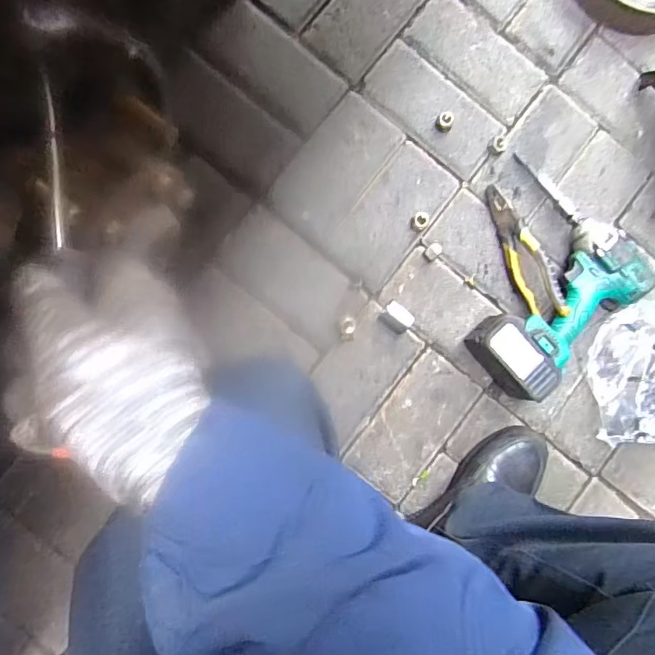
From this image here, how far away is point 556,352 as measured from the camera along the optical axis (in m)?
0.640

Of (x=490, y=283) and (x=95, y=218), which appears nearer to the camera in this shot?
(x=95, y=218)

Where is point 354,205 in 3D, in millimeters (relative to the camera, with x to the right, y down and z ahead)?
(37, -161, 689)

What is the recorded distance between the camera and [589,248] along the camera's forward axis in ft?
2.215

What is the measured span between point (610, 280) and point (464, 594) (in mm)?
577

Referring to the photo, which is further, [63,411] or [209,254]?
[209,254]

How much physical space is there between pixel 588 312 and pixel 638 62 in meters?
0.384

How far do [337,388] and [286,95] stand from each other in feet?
1.302

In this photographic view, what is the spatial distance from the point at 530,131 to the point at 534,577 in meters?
0.577

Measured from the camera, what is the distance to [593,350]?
714mm

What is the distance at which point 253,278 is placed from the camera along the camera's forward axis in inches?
26.96

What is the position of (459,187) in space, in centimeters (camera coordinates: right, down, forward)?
(18.3, -19.3, 71.4)

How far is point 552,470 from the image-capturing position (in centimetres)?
72.2

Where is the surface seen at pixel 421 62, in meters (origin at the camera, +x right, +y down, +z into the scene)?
(0.132, -0.368, 0.722)

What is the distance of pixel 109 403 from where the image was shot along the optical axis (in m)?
0.203

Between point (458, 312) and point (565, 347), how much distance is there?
143 millimetres

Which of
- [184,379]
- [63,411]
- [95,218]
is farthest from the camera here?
[95,218]

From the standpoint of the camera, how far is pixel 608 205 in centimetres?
73.4

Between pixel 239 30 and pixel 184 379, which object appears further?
pixel 239 30

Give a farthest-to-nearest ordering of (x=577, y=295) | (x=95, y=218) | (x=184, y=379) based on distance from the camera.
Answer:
1. (x=577, y=295)
2. (x=95, y=218)
3. (x=184, y=379)

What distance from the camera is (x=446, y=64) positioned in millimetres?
723

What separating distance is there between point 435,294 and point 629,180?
336mm

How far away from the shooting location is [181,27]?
683 millimetres
